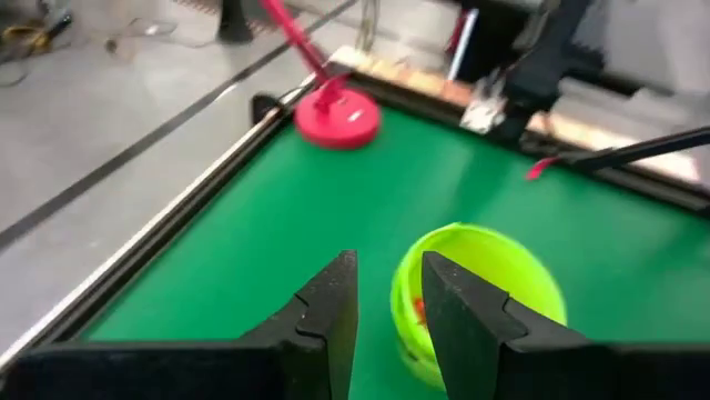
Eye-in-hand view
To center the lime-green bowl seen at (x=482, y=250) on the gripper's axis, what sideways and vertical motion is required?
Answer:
Move 4.7 inches right and 4.7 inches down.
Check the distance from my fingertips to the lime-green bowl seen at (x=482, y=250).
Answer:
Looks like 11.7 inches.
